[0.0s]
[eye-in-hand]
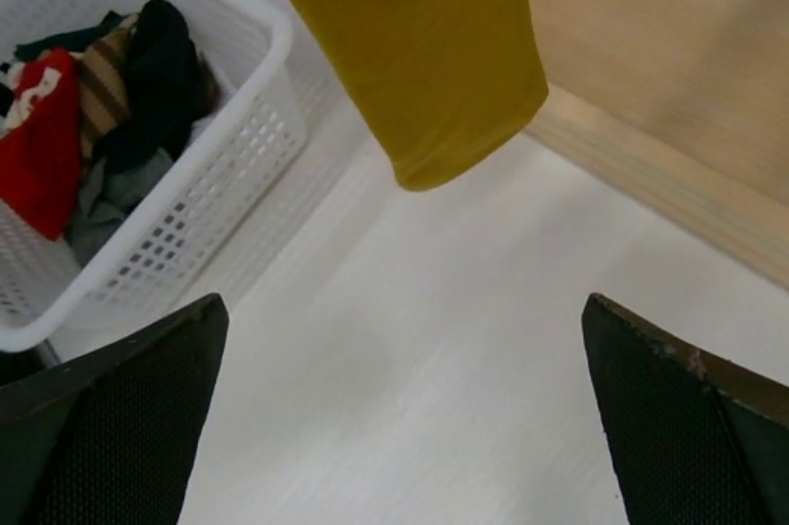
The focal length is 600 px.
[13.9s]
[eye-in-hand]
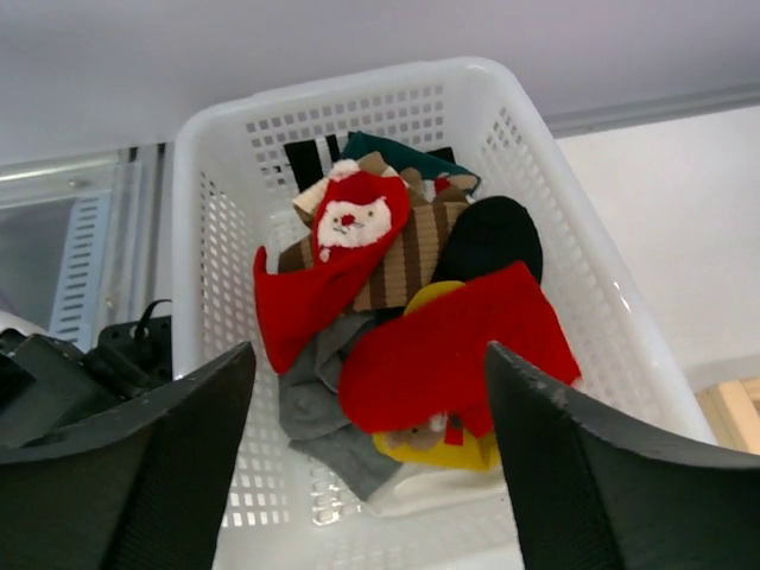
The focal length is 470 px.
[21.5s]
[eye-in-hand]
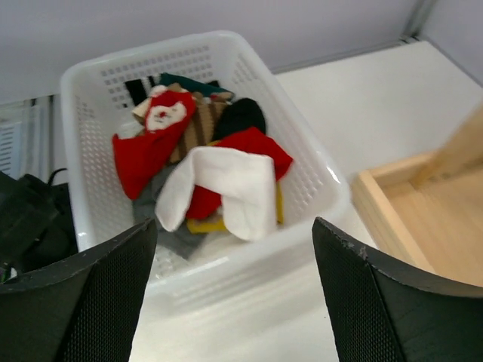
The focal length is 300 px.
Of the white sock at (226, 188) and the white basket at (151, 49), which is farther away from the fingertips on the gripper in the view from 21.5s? the white basket
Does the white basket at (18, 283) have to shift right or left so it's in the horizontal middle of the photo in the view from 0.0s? right
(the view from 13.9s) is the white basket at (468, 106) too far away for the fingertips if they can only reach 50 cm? no
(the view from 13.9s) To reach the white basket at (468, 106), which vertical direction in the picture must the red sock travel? up
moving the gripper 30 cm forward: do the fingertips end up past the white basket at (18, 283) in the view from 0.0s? yes
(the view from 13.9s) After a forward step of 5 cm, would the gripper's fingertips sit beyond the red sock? no
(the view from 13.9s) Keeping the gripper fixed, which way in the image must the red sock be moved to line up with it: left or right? left
